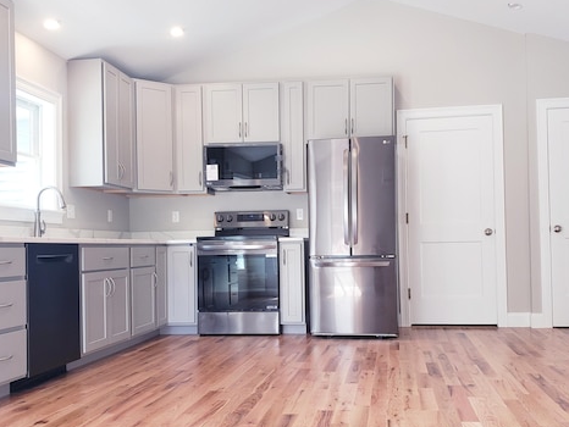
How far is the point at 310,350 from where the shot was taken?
160 inches

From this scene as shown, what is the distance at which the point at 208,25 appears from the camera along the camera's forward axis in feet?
15.7

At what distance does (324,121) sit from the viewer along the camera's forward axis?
16.2ft

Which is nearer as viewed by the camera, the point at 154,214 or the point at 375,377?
the point at 375,377

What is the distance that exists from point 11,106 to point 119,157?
1.33 meters

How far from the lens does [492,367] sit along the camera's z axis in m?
3.29

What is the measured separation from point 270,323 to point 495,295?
206 centimetres

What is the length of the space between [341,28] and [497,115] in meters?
1.68

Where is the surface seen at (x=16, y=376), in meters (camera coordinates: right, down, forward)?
(-1.41, 0.86, 2.92)

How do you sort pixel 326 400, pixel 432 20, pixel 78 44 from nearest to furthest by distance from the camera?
pixel 326 400 → pixel 78 44 → pixel 432 20

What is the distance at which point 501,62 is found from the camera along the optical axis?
503 cm

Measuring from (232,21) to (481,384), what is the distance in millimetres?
3608

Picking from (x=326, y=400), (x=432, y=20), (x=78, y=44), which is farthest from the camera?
(x=432, y=20)

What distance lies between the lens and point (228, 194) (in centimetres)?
534

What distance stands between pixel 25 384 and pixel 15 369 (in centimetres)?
28

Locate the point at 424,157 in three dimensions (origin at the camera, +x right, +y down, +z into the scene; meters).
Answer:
(1.31, -0.52, 5.13)

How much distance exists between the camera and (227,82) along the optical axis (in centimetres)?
529

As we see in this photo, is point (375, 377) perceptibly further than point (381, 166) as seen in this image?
No

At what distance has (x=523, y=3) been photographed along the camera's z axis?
446cm

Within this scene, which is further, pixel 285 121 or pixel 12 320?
pixel 285 121

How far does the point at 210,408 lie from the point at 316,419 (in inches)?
21.5

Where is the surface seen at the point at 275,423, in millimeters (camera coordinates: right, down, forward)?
(-39, 919, 2373)

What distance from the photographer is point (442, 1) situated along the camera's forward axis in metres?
4.91
